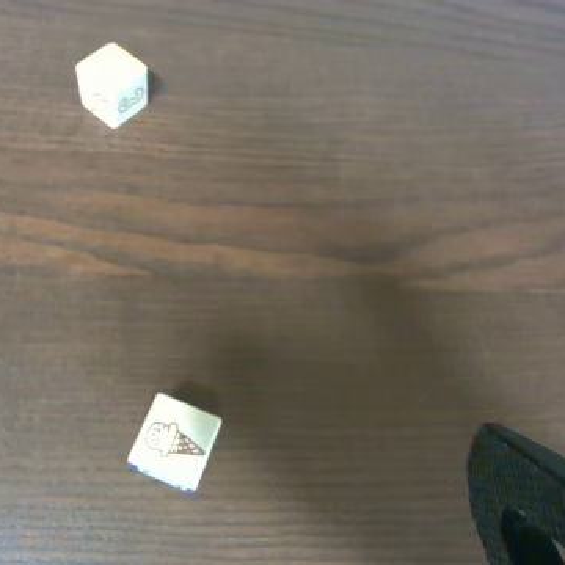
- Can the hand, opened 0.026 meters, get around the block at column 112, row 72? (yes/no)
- no
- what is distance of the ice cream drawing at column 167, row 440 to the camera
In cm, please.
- approximately 20.7 centimeters
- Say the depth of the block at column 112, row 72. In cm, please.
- approximately 28.9 centimeters
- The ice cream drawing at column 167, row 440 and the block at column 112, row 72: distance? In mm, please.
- approximately 204 millimeters
